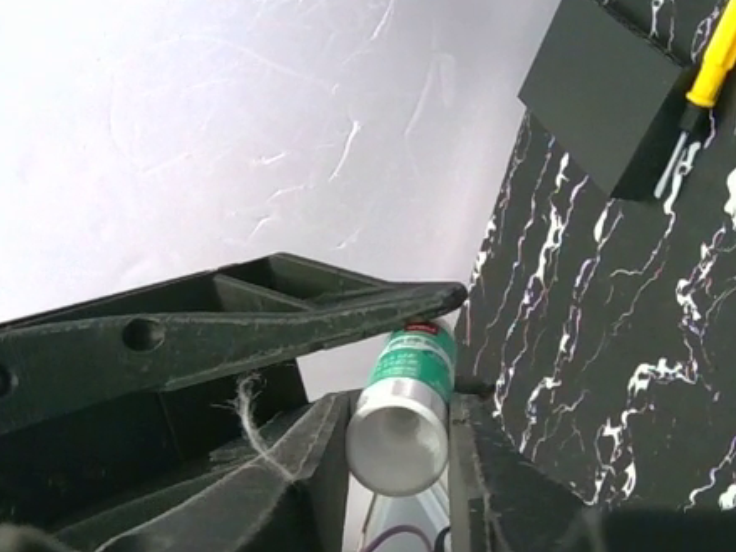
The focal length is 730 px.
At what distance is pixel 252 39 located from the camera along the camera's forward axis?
60.9cm

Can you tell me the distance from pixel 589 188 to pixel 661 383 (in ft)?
0.56

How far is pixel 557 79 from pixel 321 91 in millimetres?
202

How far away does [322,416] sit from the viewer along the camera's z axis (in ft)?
0.41

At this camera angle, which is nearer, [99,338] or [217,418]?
[99,338]

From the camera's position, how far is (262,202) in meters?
0.68

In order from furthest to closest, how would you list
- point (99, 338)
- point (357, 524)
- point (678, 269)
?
1. point (357, 524)
2. point (678, 269)
3. point (99, 338)

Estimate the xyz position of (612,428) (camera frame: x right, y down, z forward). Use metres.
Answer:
(0.186, 0.116, 0.531)

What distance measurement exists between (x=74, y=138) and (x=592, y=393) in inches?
17.88

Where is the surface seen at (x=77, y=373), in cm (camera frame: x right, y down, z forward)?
(-6.8, 2.3, 17.8)

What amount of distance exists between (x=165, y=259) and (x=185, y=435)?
0.48 meters

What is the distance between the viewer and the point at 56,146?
1.964 feet

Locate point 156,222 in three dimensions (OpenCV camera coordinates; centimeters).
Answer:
(-18.1, -4.5, 65.3)

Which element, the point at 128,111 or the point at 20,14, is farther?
the point at 128,111

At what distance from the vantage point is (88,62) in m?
0.58

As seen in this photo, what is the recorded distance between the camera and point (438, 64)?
2.197ft

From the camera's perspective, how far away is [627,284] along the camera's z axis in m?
0.53

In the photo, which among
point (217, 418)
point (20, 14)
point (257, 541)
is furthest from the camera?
point (20, 14)

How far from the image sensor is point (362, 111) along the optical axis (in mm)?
667

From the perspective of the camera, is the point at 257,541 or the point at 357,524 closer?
the point at 257,541

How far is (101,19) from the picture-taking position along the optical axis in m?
0.57

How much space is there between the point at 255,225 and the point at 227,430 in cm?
47.7

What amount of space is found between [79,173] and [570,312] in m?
0.41
